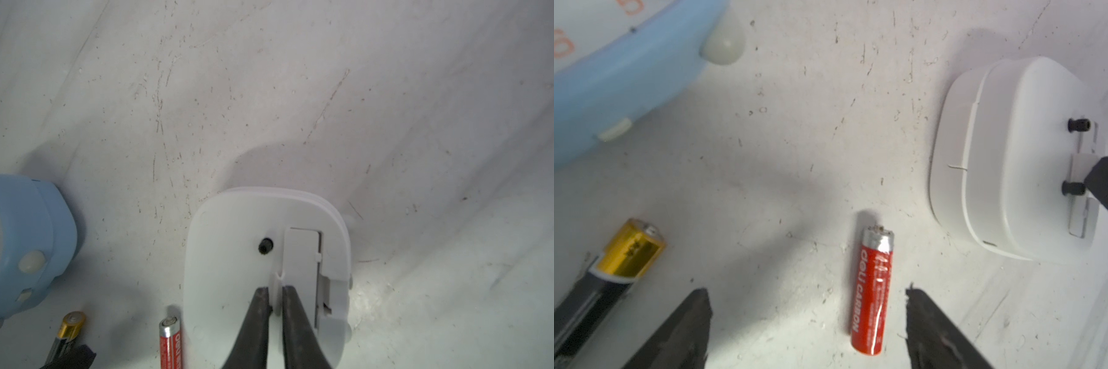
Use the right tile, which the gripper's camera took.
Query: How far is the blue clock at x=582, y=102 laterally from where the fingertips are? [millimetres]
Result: left 41 mm
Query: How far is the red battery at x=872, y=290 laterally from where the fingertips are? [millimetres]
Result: right 27 mm
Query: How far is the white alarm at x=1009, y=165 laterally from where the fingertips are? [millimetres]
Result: right 82 mm
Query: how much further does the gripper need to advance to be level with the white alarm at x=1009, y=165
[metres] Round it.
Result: 0.04 m
